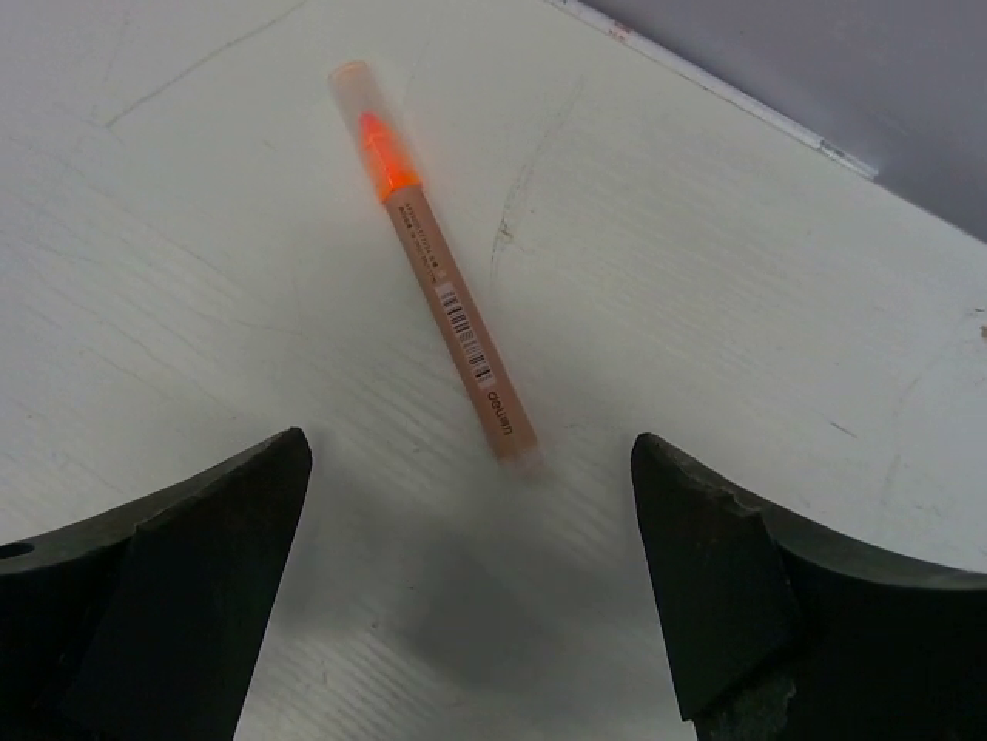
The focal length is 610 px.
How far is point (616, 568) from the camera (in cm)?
15.5
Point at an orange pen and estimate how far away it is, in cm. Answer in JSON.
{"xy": [389, 165], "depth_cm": 16.4}
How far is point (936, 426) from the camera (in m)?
0.158
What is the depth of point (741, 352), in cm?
16.1
